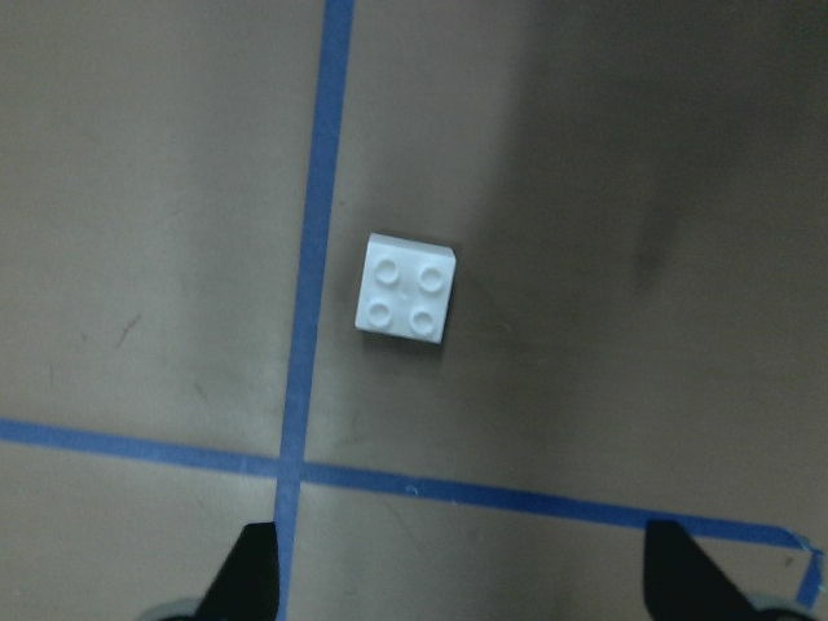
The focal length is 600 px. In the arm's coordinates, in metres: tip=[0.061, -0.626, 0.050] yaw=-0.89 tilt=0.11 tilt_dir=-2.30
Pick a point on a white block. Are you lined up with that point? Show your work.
White block: pixel (406, 274)
Where the gripper would land: (447, 420)
Gap right in the picture: about -0.014 m
Gap up in the picture: about 0.059 m
Picture right, in the arm's axes = (cos(yaw), sin(yaw)) = (cos(-0.89), sin(-0.89)) = (0.629, -0.777)
Picture up, in the arm's axes = (-sin(yaw), cos(yaw)) = (0.777, 0.629)
Move = gap right * picture right + gap up * picture up = -0.014 * (0.629, -0.777) + 0.059 * (0.777, 0.629) = (0.037, 0.048) m
New position = tip + move = (0.061, -0.626) + (0.037, 0.048) = (0.098, -0.578) m
Distance to move = sqrt(0.037^2 + 0.048^2) = 0.061 m
Lined up (within 0.02 m)? 0.061 >= 0.02, so no
